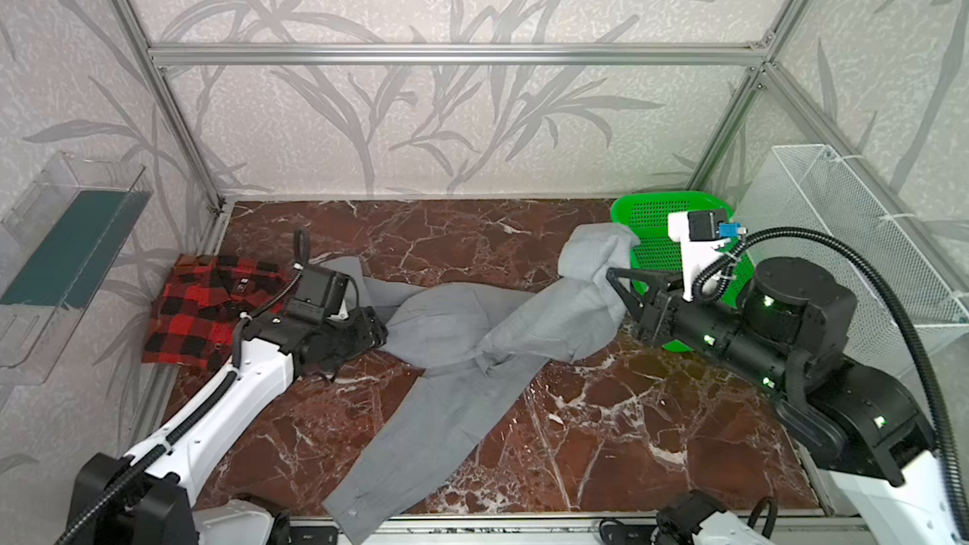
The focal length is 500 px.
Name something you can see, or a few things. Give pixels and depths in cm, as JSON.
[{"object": "aluminium frame horizontal bar", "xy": [157, 52], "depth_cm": 96.4}]
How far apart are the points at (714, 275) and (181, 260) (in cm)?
101.5
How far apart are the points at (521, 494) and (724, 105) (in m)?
0.910
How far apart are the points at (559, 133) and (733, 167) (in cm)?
39.5
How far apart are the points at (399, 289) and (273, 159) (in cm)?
46.4
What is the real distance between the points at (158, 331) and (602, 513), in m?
0.852
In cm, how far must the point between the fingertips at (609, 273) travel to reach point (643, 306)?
6.0
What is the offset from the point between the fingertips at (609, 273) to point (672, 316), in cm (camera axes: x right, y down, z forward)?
3.3, 3.9, -8.8
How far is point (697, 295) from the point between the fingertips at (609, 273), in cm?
12.0
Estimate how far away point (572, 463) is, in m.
0.850
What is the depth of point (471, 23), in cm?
95.1
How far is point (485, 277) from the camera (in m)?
1.096
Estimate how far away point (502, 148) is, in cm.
119.0
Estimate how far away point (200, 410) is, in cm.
48.0
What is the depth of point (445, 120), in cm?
112.4
